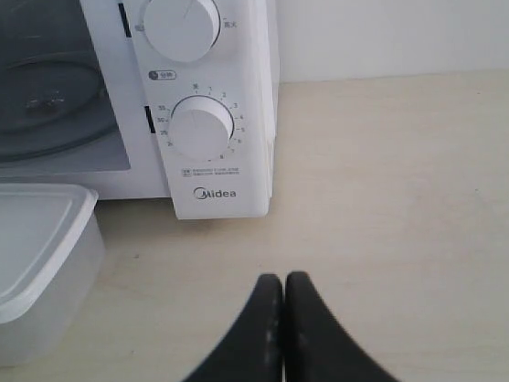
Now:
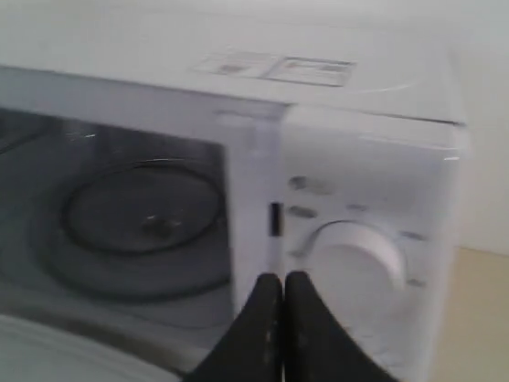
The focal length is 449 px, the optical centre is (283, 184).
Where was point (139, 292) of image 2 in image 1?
[37, 149]
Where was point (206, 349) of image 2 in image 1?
[112, 170]
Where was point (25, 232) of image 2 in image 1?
out of view
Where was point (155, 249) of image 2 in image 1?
[44, 121]
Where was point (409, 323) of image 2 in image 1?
[241, 64]
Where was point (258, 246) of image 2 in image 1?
[110, 29]
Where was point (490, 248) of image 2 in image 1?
[346, 75]
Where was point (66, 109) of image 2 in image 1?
out of view
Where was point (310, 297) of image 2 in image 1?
on the gripper
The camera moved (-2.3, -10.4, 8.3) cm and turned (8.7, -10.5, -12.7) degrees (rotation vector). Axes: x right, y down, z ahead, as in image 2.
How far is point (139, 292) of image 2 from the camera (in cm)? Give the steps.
In image 1: (37, 149)
Lens distortion: small
Corrected for the turn = (37, 149) rotated by (-8.7, 10.5, 12.7) degrees = (141, 177)
Disparity in y = 177 − 292 = -115 px
Pixels from centre = 177 − 184 = -7 px
Depth = (focal length × move down − pixels from centre × move ahead) ÷ disparity = (449 × (-10.4) − (-7) × 8.3) ÷ (-115) = (-4669.6 − (-58.1)) ÷ (-115) = -4611.5 ÷ (-115) = 40.1 cm
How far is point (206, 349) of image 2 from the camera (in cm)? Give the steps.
In image 1: (112, 170)
Lens distortion: small
Corrected for the turn = (112, 170) rotated by (-8.7, 10.5, 12.7) degrees = (200, 210)
Disparity in y = 210 − 349 = -139 px
Pixels from centre = 210 − 184 = 26 px
Depth = (focal length × move down − pixels from centre × move ahead) ÷ disparity = (449 × (-10.4) − 26 × 8.3) ÷ (-139) = (-4669.6 − 215.8) ÷ (-139) = -4885.4 ÷ (-139) = 35.1 cm
